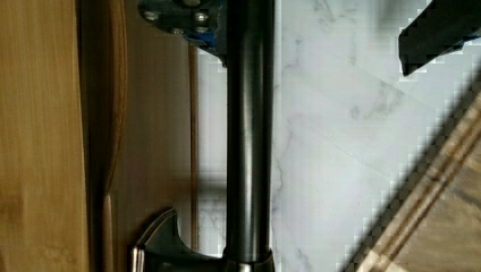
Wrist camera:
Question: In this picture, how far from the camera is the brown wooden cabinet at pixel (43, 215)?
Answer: approx. 12.9 centimeters

